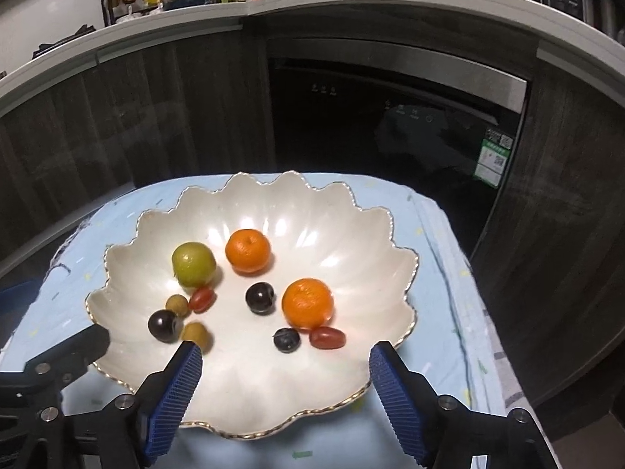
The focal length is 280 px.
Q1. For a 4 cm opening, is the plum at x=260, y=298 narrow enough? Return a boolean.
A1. true

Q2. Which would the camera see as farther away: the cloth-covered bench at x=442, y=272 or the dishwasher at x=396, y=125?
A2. the dishwasher

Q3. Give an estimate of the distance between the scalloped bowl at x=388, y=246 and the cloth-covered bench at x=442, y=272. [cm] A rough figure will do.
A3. roughly 9 cm

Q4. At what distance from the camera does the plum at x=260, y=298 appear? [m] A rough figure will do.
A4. roughly 0.25 m

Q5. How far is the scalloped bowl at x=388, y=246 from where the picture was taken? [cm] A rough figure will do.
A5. roughly 24 cm

